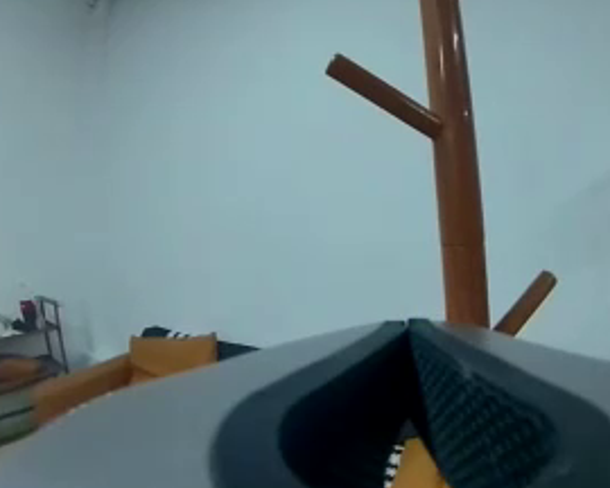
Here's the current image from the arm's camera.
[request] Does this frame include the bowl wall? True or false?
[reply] false
